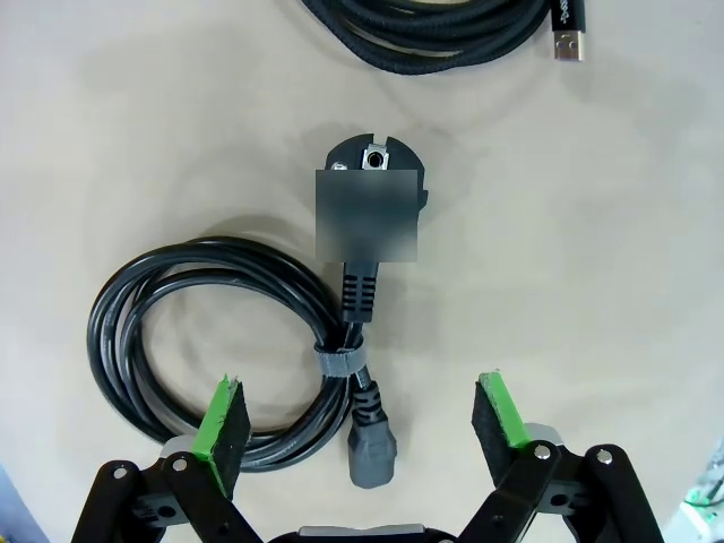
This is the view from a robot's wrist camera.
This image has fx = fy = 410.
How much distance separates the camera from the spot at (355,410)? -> 17.7 cm
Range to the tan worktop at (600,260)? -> 17.1 cm
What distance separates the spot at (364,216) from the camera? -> 12.6 cm
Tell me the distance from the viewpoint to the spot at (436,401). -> 19.4 cm
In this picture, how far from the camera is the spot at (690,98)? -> 14.3 cm
